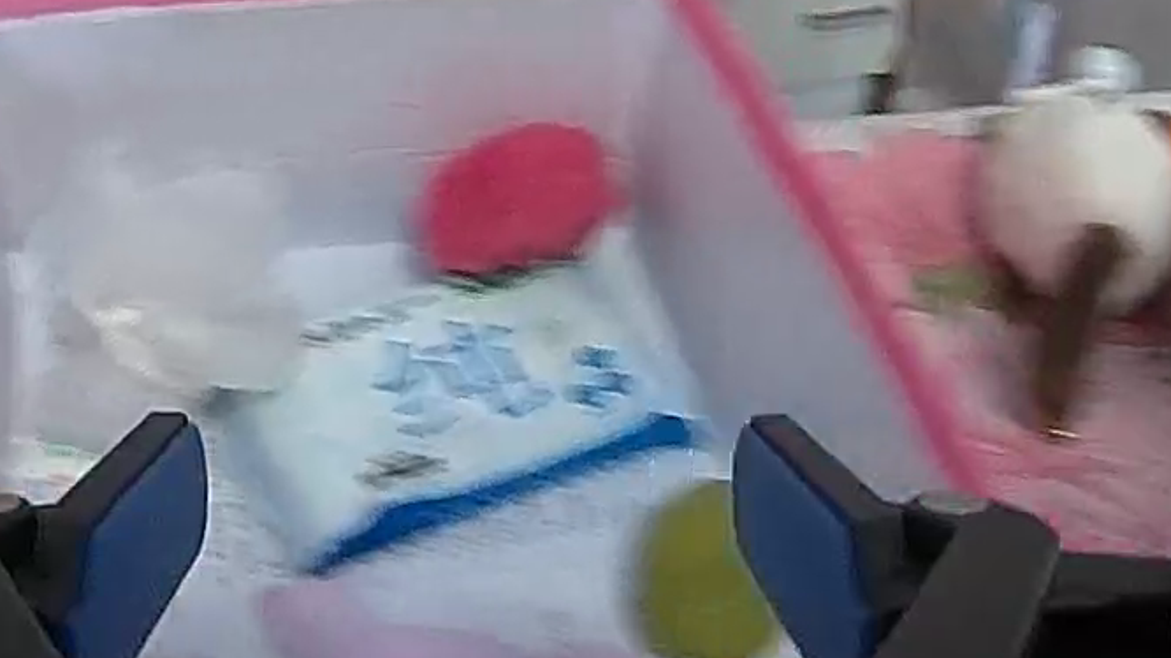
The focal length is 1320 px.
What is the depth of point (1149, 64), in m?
1.081
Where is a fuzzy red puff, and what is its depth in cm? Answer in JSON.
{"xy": [514, 194], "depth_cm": 37.4}
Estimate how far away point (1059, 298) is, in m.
0.372
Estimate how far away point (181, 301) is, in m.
0.325
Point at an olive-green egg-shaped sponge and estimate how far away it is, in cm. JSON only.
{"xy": [702, 593], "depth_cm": 31.2}
